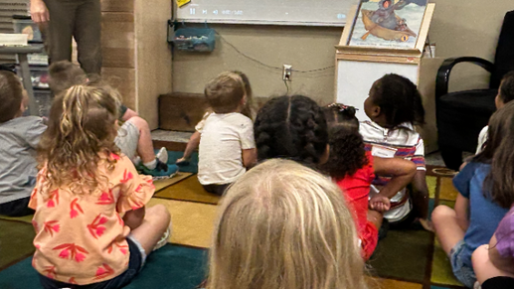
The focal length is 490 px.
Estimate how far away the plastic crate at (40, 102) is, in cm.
332.6
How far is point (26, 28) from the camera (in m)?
3.436
